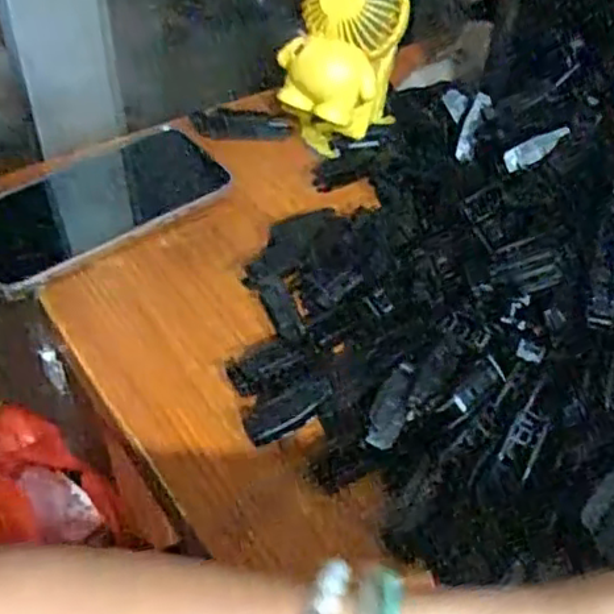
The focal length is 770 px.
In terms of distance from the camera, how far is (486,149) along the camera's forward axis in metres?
0.499

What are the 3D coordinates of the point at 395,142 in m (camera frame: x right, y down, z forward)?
(0.065, -0.120, 0.557)

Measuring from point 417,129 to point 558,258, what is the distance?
0.173 meters

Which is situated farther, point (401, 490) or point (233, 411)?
point (233, 411)

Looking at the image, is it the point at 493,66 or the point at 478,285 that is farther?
the point at 493,66

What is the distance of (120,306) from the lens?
472 millimetres

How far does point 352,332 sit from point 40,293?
7.24 inches

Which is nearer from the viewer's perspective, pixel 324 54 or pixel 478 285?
pixel 478 285

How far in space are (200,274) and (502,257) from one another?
0.185 metres

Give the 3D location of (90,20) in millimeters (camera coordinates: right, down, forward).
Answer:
(-158, -211, 575)

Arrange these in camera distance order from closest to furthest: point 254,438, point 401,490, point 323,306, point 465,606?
point 465,606
point 401,490
point 254,438
point 323,306

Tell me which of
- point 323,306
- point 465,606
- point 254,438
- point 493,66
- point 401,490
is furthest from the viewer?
point 493,66

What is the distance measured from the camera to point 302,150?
572 mm

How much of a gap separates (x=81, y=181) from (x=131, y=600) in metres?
0.340

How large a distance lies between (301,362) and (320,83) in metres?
0.191

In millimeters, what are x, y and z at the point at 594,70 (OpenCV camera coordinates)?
(194, -160, 503)

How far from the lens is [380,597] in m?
0.252

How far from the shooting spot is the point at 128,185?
1.779ft

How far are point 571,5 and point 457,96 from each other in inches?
3.80

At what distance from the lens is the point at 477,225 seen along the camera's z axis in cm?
45.9

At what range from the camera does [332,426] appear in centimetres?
40.5

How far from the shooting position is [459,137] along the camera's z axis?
0.513 metres

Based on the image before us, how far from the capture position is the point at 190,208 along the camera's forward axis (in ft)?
1.691
